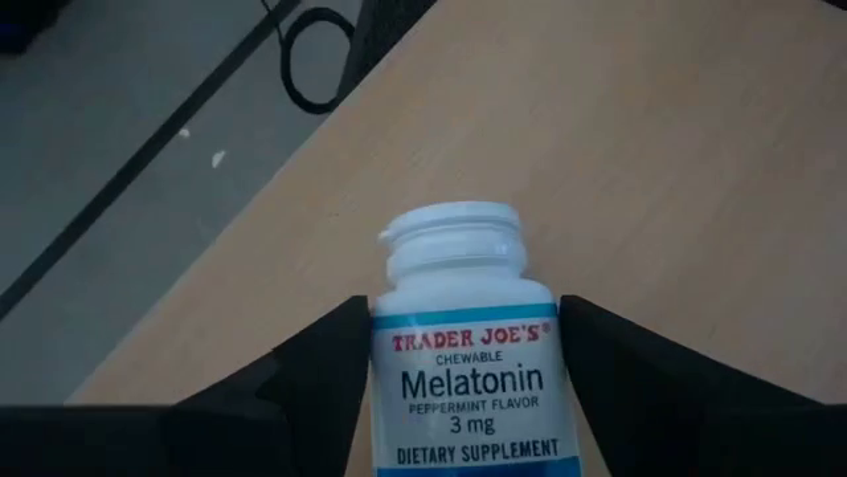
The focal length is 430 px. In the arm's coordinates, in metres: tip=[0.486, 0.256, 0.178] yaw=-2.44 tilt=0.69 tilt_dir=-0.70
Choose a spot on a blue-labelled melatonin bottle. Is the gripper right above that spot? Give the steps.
Blue-labelled melatonin bottle: pixel (471, 358)
Spot straight below the gripper: (466, 317)
Gap right in the image ~ 0.002 m
Gap up in the image ~ -0.011 m
Image right, in the arm's axes = (cos(yaw), sin(yaw)) = (cos(-2.44), sin(-2.44)) = (-0.764, -0.645)
Image up, in the arm's axes = (-sin(yaw), cos(yaw)) = (0.645, -0.764)
Move = gap right * image right + gap up * image up = 0.002 * (-0.764, -0.645) + (-0.011) * (0.645, -0.764) = (-0.009, 0.007) m
New position = tip + move = (0.486, 0.256) + (-0.009, 0.007) = (0.477, 0.263) m
Distance to move = sqrt((-0.009)**2 + 0.007**2) = 0.011 m
Lined up (within 0.02 m)? 0.011 < 0.02, so yes
